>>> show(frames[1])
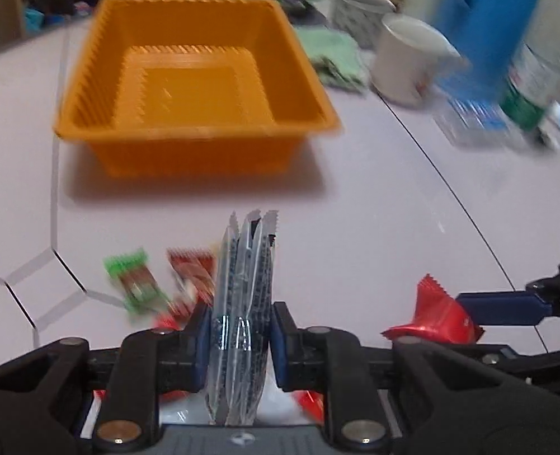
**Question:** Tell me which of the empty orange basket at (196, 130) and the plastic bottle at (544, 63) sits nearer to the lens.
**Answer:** The empty orange basket, it seems.

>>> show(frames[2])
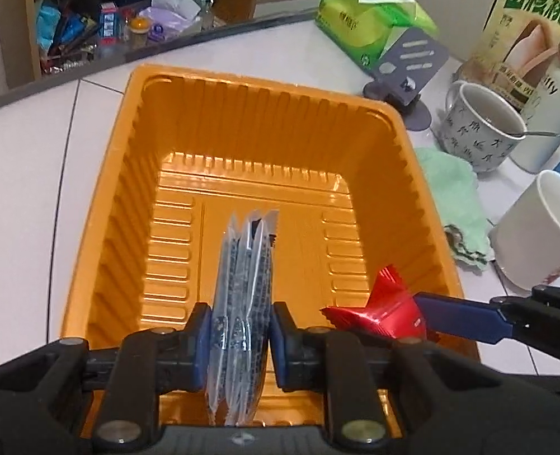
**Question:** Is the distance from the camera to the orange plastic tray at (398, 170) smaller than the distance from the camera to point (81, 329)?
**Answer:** no

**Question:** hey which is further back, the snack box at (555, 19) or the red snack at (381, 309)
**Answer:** I think the snack box.

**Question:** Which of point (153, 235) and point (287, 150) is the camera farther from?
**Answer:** point (287, 150)

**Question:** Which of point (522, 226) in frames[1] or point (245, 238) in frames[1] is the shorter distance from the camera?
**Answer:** Point (245, 238) in frames[1] is closest.

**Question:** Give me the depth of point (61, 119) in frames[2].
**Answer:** Its depth is about 318 mm.

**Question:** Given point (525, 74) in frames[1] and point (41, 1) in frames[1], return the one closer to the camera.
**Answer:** Point (525, 74) in frames[1], it seems.

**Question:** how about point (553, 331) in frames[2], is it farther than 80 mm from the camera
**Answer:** yes

